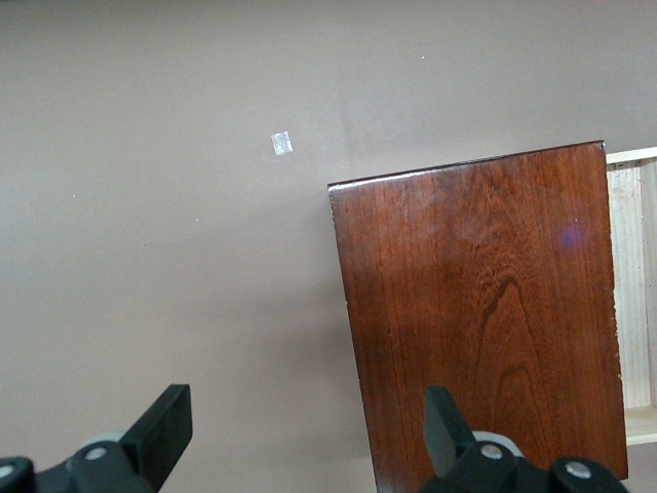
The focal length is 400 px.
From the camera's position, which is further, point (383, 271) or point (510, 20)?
point (510, 20)

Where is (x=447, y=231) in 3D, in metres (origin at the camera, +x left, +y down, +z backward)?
(-0.107, -0.018, -0.370)

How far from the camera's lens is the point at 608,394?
39.0 cm

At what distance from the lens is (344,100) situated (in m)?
0.558

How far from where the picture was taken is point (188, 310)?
59.9 centimetres

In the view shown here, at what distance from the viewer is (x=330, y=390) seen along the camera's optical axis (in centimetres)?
61.2

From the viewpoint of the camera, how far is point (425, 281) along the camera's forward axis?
376 mm

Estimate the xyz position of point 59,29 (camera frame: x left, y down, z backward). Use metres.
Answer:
(0.379, -0.308, -0.550)

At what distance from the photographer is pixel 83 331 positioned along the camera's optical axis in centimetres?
60.5

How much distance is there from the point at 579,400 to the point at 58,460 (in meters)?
0.748

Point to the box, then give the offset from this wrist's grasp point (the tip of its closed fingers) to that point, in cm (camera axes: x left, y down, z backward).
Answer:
[482, 309], offset (-15.5, -0.6, -21.5)

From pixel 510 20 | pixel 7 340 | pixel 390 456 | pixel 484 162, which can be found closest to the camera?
pixel 484 162

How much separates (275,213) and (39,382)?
459 mm

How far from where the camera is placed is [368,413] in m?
0.394

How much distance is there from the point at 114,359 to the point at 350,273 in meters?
0.449

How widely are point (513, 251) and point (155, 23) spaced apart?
1.807 ft

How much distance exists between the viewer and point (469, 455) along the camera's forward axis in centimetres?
10.6

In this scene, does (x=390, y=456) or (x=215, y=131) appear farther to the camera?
(x=215, y=131)
